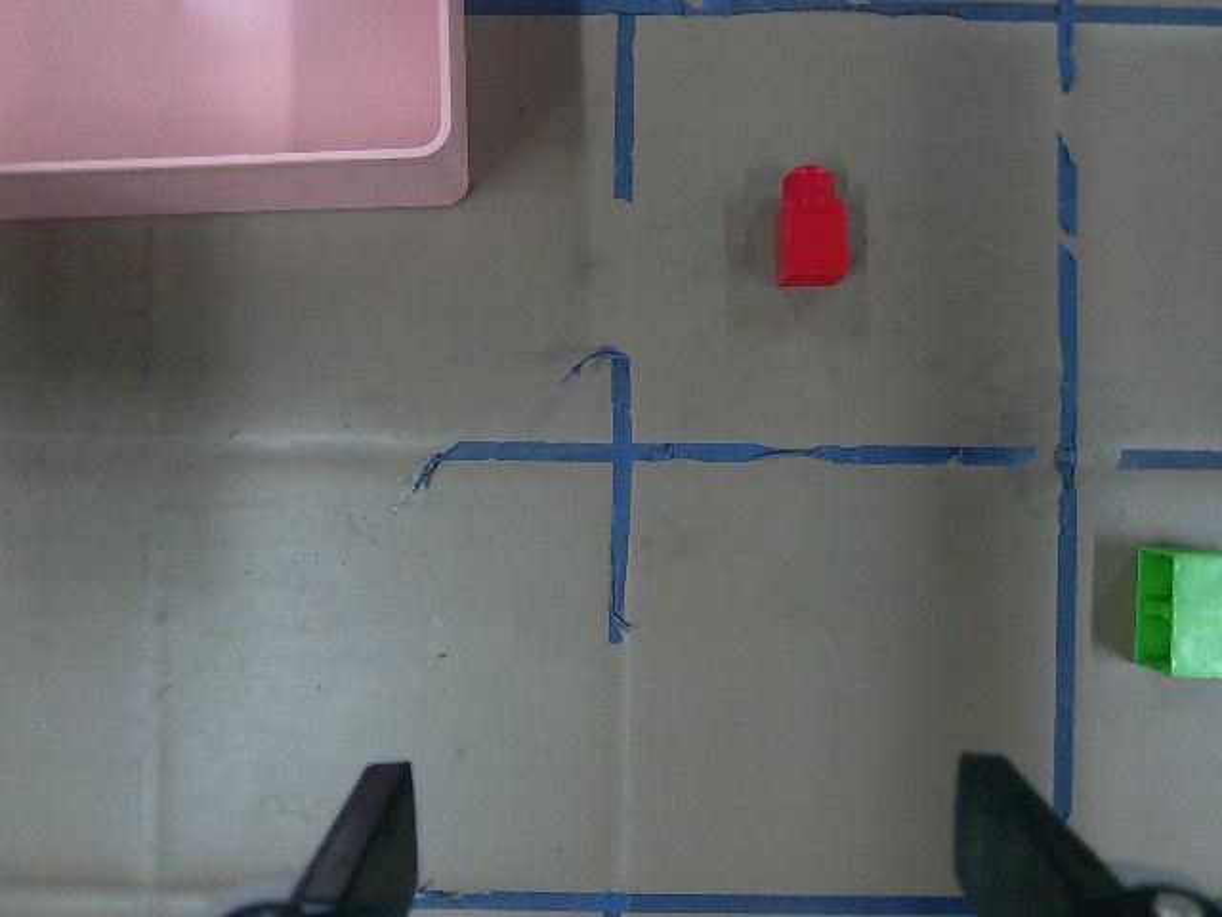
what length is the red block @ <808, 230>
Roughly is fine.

6 cm.

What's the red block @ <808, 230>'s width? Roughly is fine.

4 cm.

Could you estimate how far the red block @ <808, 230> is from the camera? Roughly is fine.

44 cm.

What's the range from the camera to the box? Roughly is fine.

40 cm.

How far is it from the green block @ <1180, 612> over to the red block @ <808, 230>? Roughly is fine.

27 cm.

